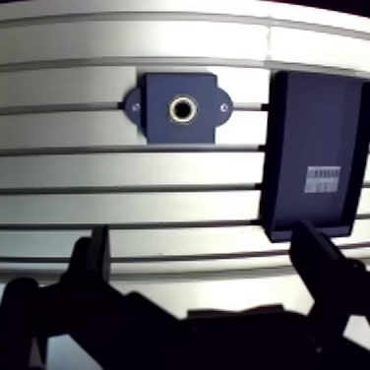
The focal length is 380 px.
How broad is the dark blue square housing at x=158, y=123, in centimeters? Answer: Just about 7.6 cm.
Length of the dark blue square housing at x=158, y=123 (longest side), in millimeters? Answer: About 125 mm, I think.
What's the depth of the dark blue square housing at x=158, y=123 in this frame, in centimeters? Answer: The dark blue square housing at x=158, y=123 sits about 39.3 cm away.
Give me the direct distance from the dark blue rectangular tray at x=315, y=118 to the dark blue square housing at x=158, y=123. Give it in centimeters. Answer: The distance is about 19.2 cm.
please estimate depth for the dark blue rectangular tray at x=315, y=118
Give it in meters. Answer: Depth: 0.411 m.
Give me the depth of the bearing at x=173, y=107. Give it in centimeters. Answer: The bearing at x=173, y=107 sits about 38.7 cm away.
